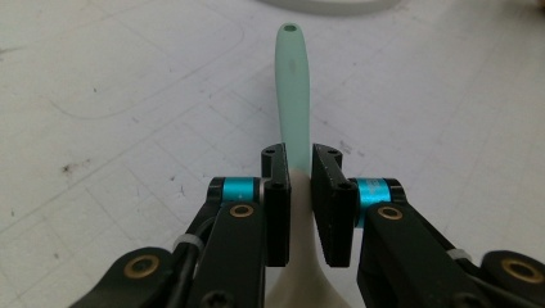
Prompt: Is the distance from the camera to pixel x=447, y=235 smaller than the distance from the camera to pixel x=400, y=149?
A) Yes
B) No
Response: A) Yes

Prompt: Which is the closer of the two, pixel x=411, y=200 or pixel x=241, y=42?
A) pixel x=411, y=200
B) pixel x=241, y=42
Response: A) pixel x=411, y=200

Prompt: Check whether the distance from the camera to pixel x=392, y=180 is below 6.1 cm.
A) No
B) Yes
Response: A) No

Prompt: Can you tell how far pixel x=512, y=212 is from the camera?
A) 2 cm
B) 8 cm
C) 15 cm
D) 4 cm
Response: C) 15 cm

Prompt: How far away does pixel x=163, y=200 sit from the point where this was shot?
A) 13 cm
B) 6 cm
Response: A) 13 cm

Prompt: How far is pixel x=163, y=200 from pixel x=447, y=235?
A) 14 cm
B) 23 cm
Response: A) 14 cm

